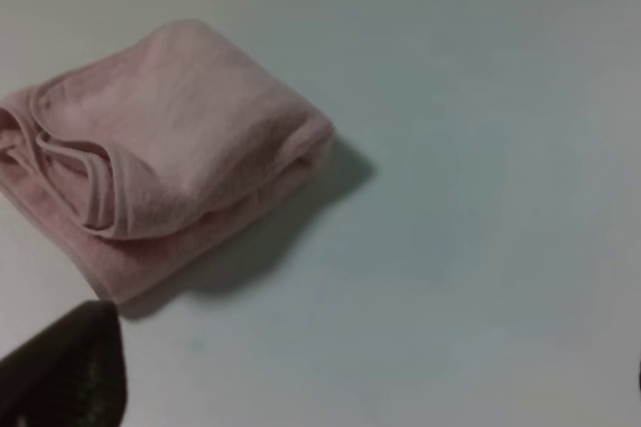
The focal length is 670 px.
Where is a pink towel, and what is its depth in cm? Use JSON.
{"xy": [148, 152], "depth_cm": 43.0}
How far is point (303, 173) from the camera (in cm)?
45.8
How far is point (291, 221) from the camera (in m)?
0.451
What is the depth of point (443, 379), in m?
0.377
